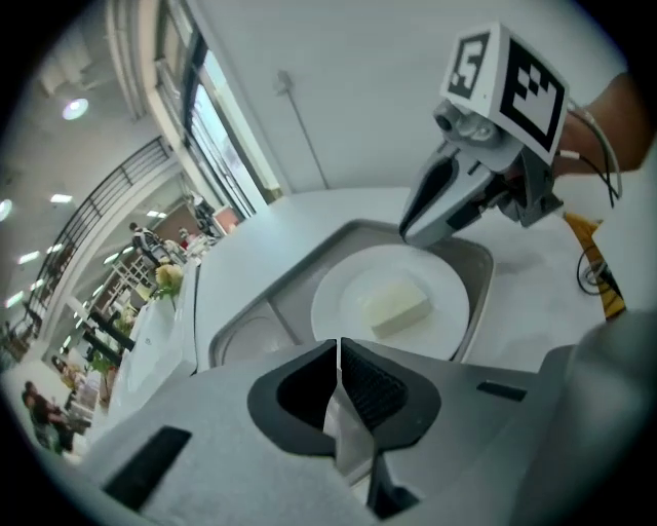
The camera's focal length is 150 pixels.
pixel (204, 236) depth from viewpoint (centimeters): 309.3
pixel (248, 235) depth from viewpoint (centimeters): 52.2
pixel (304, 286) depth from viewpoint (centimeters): 20.1
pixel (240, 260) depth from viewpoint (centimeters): 38.1
